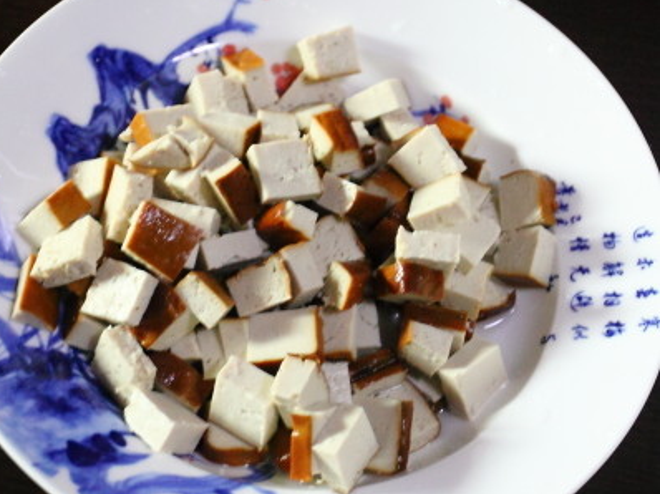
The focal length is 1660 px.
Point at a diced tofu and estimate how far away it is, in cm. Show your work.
Position in the image: (244, 401)
Edges: (229, 358), (261, 446)
Apparent size = √((261 − 229)² + (446 − 358)²) = 94 px
Physical size ≈ 2.8 cm
Depth = focal length × physical size ÷ apparent size = 1660 × 2.8 ÷ 94 = 49.4 cm
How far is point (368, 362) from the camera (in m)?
0.516
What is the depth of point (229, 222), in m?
0.531
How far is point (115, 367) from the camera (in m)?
0.500
